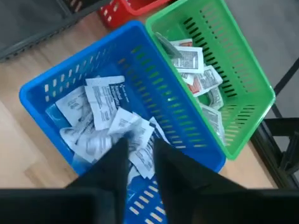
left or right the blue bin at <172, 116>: right
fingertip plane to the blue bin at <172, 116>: 0.09 metres
